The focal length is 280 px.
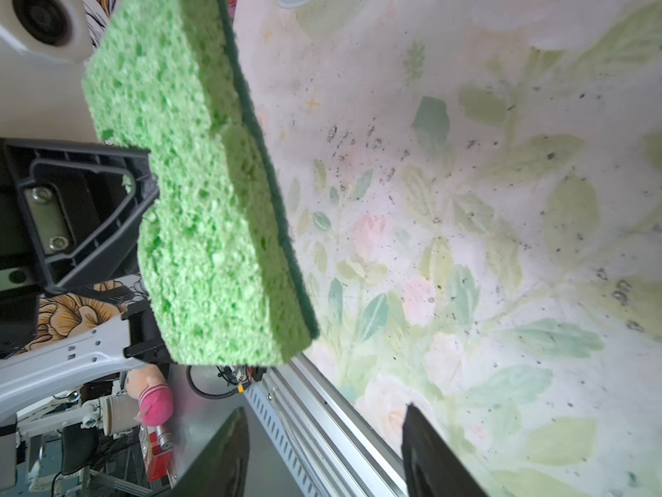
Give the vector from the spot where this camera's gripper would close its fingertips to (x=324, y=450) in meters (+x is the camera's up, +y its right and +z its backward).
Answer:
(-0.158, -0.005, -0.212)

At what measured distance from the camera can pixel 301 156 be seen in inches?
14.47

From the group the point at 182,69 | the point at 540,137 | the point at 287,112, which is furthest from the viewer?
the point at 287,112

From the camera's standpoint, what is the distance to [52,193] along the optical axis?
125 millimetres

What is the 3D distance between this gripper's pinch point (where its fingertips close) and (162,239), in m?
0.08

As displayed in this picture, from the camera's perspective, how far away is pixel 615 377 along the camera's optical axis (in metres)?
0.15

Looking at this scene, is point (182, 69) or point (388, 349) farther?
point (388, 349)

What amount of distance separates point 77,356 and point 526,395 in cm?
45.0

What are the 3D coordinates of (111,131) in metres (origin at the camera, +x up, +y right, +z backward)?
(0.042, -0.084, -0.107)

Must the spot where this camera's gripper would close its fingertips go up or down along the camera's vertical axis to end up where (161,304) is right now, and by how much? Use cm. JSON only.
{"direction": "up", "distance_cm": 3.4}

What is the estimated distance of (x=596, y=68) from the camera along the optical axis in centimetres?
17.1

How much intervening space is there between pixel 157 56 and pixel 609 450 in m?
0.27

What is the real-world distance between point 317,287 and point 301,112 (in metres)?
0.22

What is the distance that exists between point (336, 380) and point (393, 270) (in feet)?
0.44

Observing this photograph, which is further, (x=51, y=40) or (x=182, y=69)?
(x=51, y=40)

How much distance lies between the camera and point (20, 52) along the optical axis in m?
0.13

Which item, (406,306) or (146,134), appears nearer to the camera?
(146,134)

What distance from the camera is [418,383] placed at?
0.23 metres

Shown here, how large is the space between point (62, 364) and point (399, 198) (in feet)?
1.37

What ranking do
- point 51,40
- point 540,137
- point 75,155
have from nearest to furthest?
point 75,155 < point 51,40 < point 540,137

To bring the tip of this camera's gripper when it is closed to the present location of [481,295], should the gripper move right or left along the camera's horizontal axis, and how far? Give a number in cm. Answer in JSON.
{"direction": "right", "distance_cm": 11.3}

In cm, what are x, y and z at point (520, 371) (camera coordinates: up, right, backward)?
(-7.6, 12.6, -18.3)

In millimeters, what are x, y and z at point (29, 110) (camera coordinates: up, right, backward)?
(64, -149, -137)

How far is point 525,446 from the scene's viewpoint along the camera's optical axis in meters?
0.18

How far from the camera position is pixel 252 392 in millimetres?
414

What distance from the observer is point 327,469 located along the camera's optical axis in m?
0.30

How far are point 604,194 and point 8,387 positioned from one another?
57.2cm
